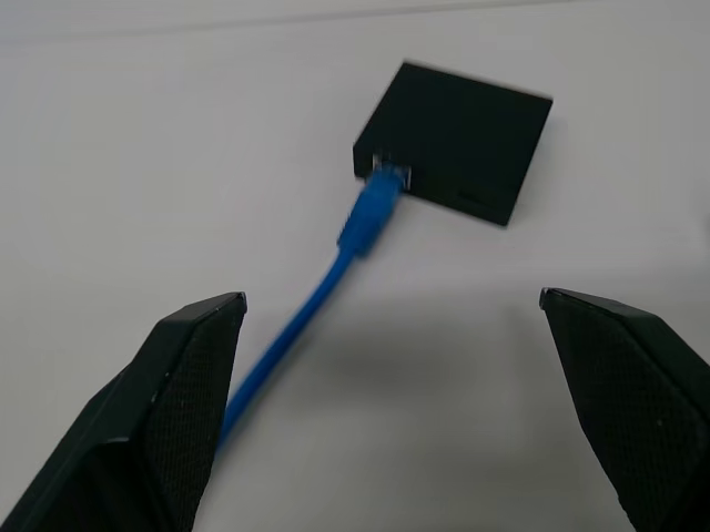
Operator: is the spot at x=118, y=384 more distant from the lens than the spot at x=478, y=101
Robot: no
Operator: Find out if the spot at x=340, y=297 is farther than 9 centimetres from the camera
Robot: yes
Operator: Which sits in front relative to the camera, the spot at x=354, y=221 or the spot at x=105, y=401?
Robot: the spot at x=105, y=401
Operator: Is the spot at x=457, y=152 less than 7 centimetres from the camera?
Robot: no
Operator: Distance, the spot at x=118, y=384 to the spot at x=457, y=152? A rough figure will do. Say it as you would aloud.
Robot: twelve centimetres
